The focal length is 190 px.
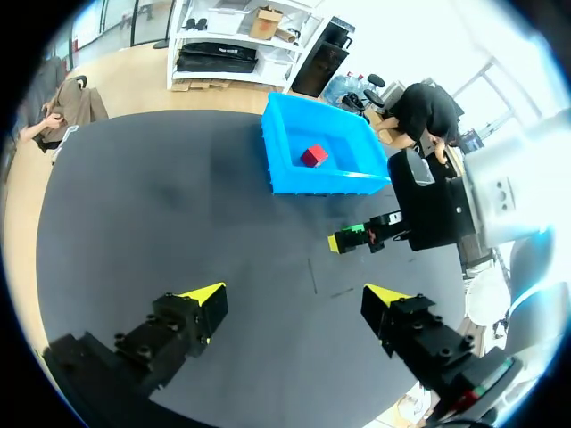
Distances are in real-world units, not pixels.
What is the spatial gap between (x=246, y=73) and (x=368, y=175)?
1.630 metres

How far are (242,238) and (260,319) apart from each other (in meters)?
0.105

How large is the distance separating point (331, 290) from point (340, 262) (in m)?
0.047

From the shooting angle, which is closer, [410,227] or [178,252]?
[410,227]

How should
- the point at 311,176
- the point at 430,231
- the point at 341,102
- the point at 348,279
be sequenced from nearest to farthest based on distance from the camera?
the point at 430,231, the point at 311,176, the point at 348,279, the point at 341,102

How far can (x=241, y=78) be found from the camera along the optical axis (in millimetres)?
1234

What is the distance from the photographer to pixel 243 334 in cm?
18.4

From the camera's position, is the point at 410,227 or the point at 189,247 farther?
the point at 189,247

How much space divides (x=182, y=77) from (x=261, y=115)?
1.455 metres

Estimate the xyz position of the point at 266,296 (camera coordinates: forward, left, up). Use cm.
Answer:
(21.7, 3.4, -9.7)

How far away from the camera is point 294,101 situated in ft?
0.920

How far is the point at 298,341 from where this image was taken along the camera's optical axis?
0.688 ft

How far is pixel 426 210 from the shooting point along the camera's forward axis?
14.7 centimetres

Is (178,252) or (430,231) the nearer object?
(430,231)

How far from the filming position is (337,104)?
1.802 m

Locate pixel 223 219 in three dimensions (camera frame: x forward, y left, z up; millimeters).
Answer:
(231, 91, -2)

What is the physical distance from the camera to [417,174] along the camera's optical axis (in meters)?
0.163

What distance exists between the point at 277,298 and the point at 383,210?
11.17 inches

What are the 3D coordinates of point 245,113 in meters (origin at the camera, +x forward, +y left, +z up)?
(0.317, 0.094, 0.203)

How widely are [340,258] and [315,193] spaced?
11.2 cm

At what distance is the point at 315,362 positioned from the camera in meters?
0.205

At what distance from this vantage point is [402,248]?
360mm

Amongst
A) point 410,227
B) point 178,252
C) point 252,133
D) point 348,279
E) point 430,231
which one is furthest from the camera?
point 252,133
